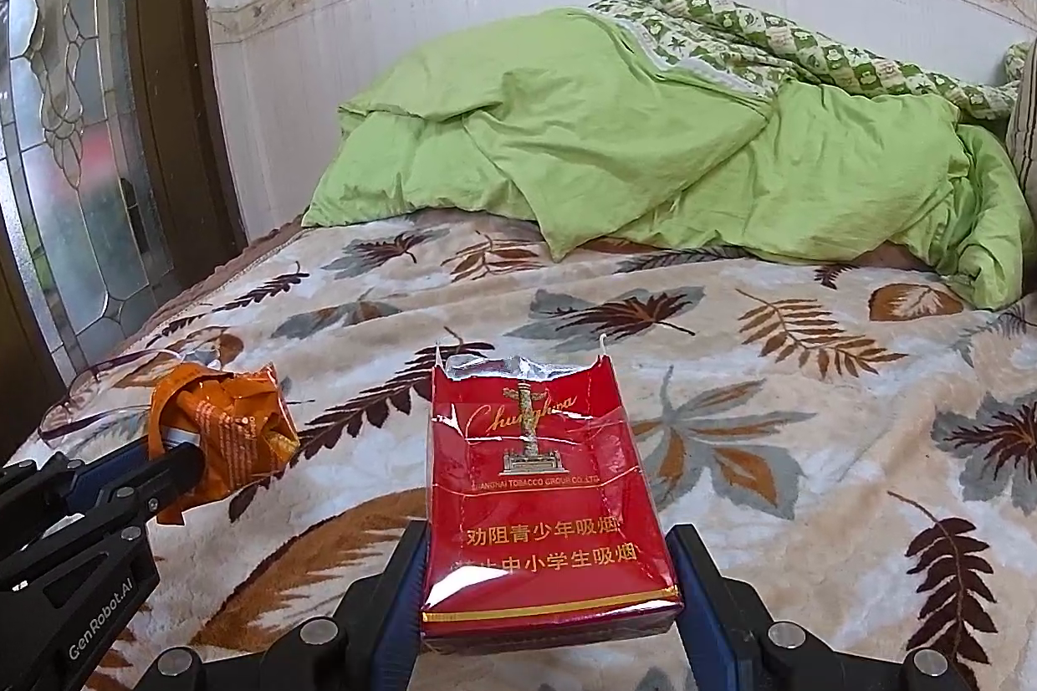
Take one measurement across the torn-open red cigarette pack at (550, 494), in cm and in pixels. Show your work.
Real span ≈ 5.0 cm
Endpoints: (426, 501), (647, 489)
Apparent span = √((647 - 426)² + (501 - 489)²) = 221 px
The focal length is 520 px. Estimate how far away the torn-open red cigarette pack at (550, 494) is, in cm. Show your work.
Depth = focal length × real span / apparent span = 520 × 5.0 / 221 = 11.8 cm
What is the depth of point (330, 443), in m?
0.315
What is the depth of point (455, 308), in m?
0.454
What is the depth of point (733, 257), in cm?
56.5
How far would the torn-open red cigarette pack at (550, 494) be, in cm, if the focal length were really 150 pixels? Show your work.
Depth = focal length × real span / apparent span = 150 × 5.0 / 221 = 3.4 cm
